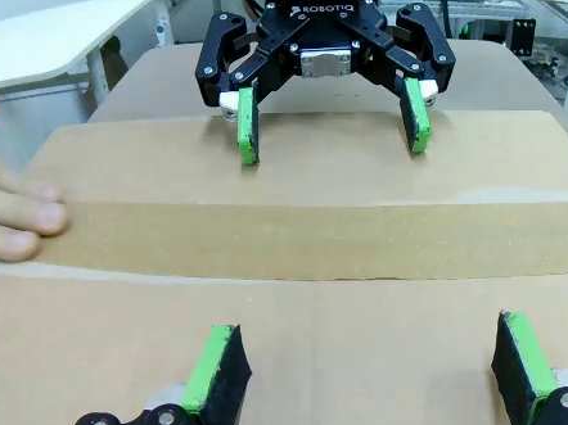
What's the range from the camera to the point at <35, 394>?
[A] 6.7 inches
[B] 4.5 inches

[A]

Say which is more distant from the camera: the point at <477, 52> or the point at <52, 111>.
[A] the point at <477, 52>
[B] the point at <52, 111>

[B]

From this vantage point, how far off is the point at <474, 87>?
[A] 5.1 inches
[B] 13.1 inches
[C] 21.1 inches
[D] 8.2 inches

[C]

